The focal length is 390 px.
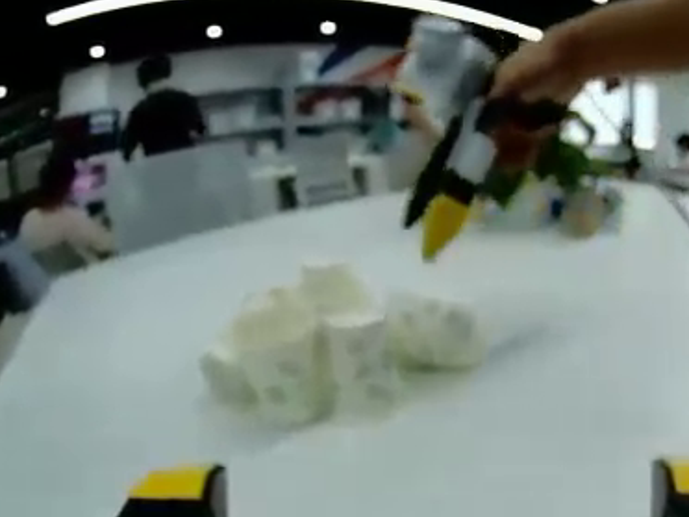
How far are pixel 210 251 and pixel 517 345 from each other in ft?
2.424

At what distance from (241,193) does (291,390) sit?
0.990 meters

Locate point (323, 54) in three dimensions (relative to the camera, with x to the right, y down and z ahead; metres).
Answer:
(-0.425, -2.921, 5.166)

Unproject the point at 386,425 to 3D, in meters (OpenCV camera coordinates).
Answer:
(0.030, 0.131, 0.292)

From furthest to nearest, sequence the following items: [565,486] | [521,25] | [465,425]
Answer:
1. [521,25]
2. [465,425]
3. [565,486]

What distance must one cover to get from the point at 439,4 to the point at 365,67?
1790mm

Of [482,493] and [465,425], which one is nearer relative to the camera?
[482,493]

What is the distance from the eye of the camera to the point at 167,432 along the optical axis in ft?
1.004

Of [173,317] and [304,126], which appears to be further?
[304,126]

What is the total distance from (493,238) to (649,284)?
0.343 metres

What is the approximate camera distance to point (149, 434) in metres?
0.305

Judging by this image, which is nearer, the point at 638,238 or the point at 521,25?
the point at 638,238

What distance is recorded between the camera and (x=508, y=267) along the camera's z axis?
0.597m

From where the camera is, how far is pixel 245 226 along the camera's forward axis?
3.703 feet

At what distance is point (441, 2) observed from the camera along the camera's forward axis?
3.804 m

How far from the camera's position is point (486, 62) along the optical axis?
0.282 m

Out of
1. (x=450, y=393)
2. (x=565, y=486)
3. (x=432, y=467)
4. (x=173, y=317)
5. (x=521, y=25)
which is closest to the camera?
(x=565, y=486)

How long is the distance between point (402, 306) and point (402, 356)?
0.153ft

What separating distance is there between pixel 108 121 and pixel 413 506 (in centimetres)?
322.9

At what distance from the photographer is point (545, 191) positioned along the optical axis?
2.599 ft

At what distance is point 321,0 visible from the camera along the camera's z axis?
15.897 ft

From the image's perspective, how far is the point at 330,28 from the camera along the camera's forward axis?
5.074 m

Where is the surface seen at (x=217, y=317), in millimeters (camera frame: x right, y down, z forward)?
(-181, 79, 535)
